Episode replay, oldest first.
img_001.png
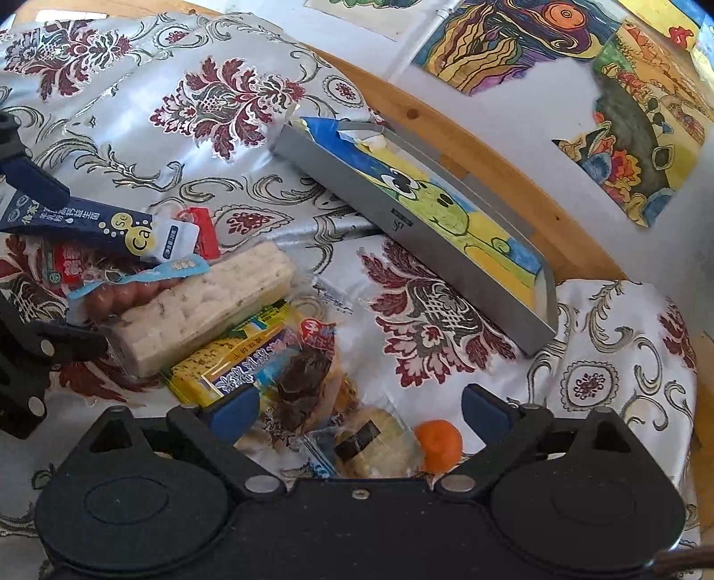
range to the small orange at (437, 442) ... 19.8 centimeters
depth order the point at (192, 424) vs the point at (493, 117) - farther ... The point at (493, 117)
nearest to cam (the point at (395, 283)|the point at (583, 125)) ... The point at (395, 283)
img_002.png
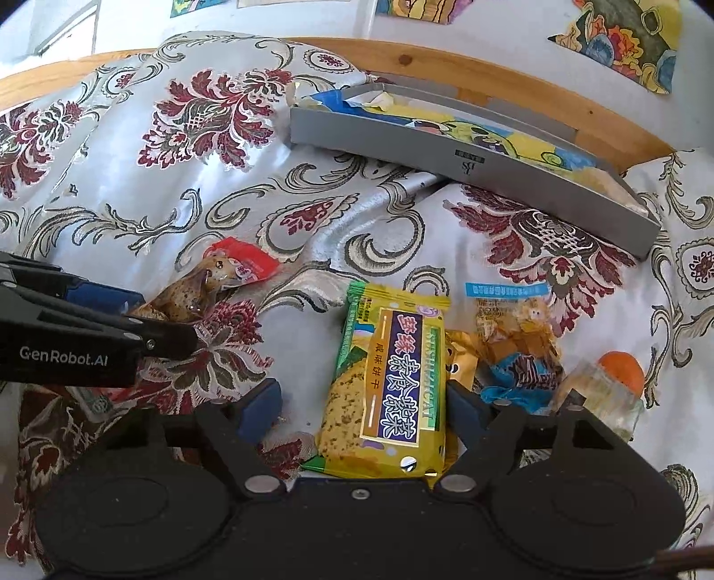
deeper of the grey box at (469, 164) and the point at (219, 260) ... The grey box at (469, 164)
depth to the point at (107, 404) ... 12.3 centimeters
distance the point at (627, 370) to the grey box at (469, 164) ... 18.9 centimeters
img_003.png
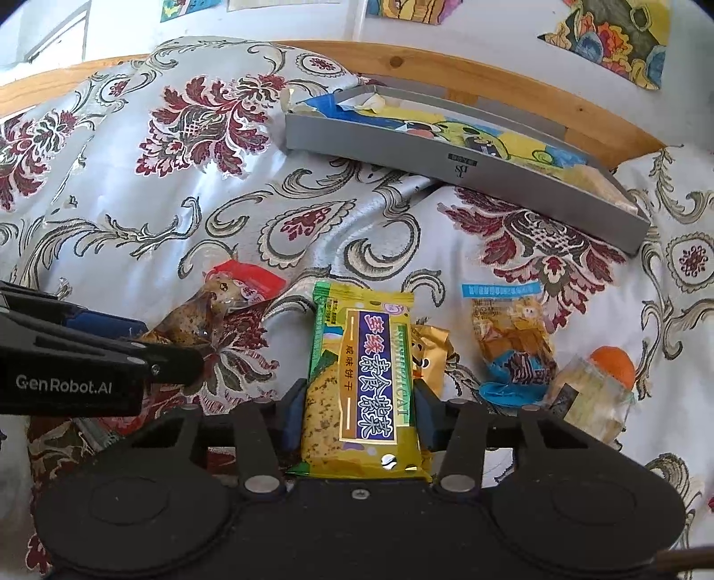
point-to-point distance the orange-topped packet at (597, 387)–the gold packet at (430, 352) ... 9.5 centimeters
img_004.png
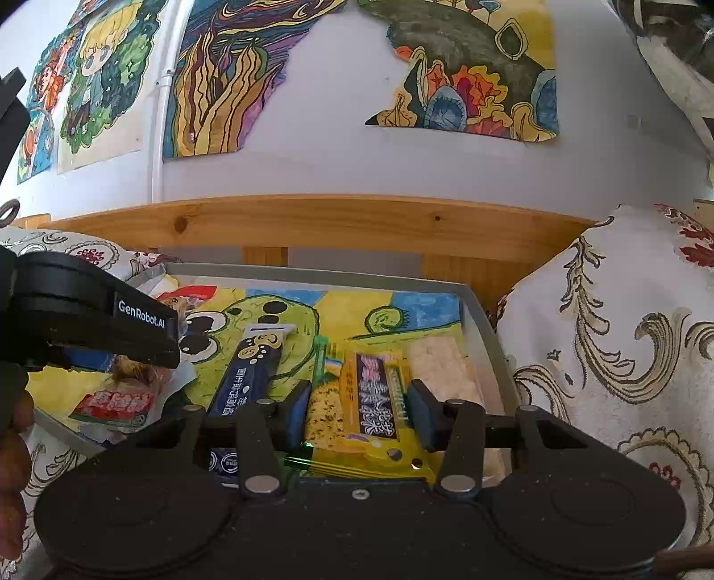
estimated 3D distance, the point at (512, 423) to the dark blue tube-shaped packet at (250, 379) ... 16.7 centimeters
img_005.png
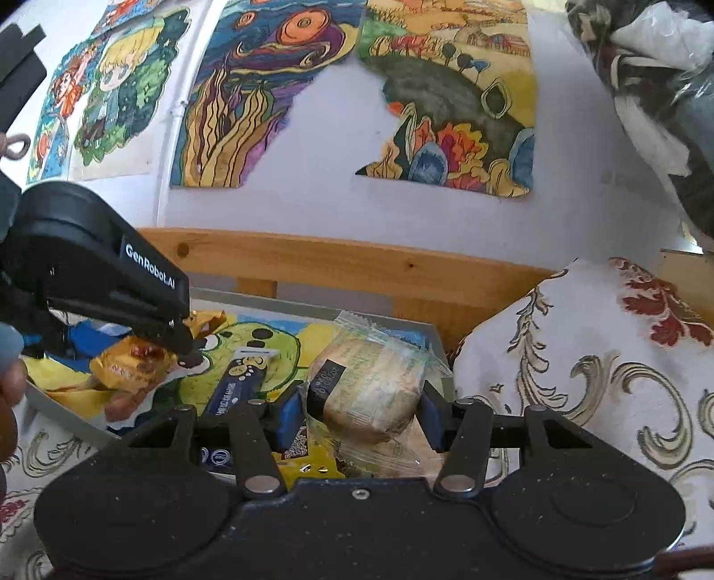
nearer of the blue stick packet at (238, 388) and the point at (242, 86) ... The blue stick packet at (238, 388)
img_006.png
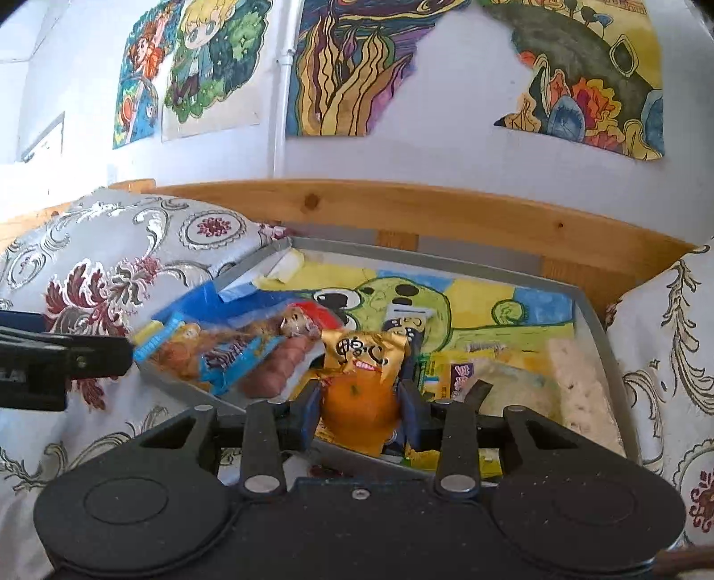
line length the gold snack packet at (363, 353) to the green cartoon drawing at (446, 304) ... 13.9 centimeters
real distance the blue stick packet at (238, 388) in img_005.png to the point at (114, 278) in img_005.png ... 17.2 centimeters
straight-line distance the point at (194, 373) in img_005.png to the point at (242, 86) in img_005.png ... 41.5 centimeters
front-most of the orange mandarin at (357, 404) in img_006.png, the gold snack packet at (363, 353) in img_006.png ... The orange mandarin
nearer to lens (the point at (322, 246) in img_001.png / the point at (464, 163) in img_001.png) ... The point at (322, 246) in img_001.png
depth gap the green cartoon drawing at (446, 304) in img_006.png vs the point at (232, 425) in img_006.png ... 24.4 centimeters
